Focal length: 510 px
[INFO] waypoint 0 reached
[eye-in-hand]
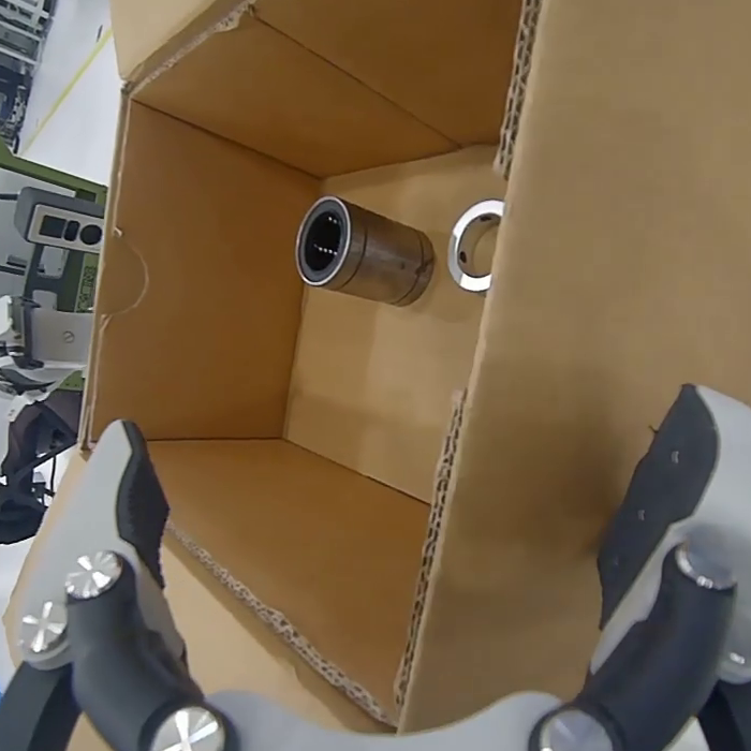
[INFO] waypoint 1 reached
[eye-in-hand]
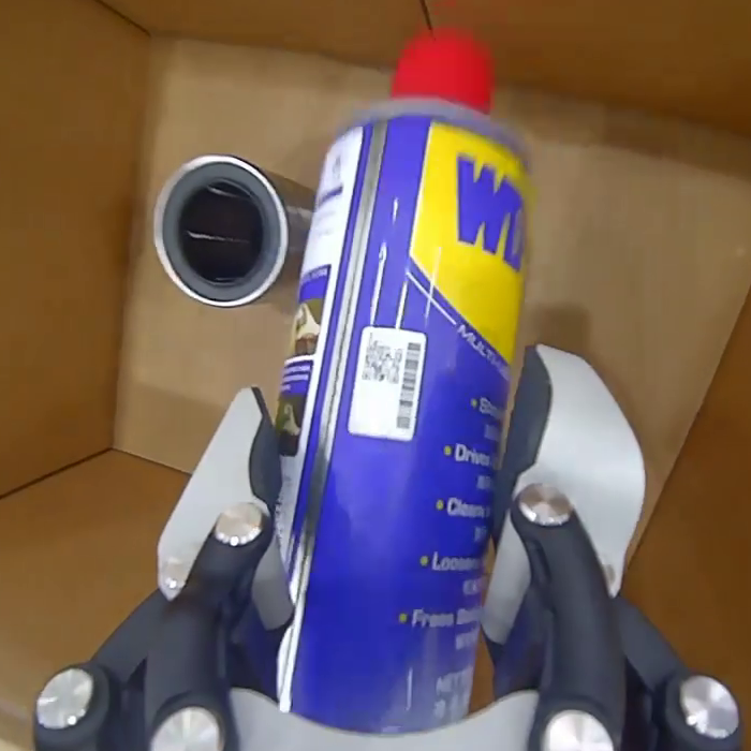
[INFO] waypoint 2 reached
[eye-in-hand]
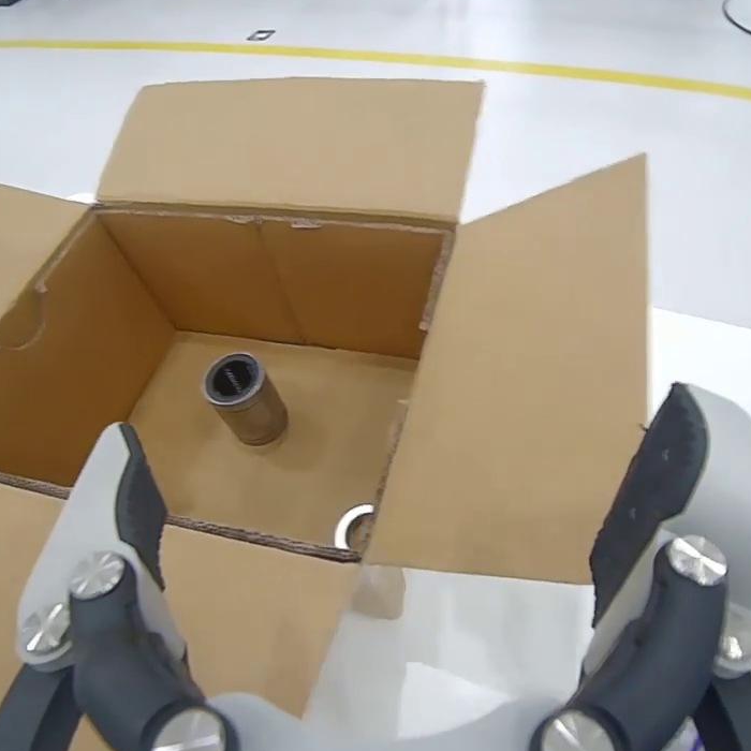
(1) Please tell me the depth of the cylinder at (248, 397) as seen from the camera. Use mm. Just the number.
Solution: 399
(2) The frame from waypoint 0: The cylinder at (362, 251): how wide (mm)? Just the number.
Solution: 48
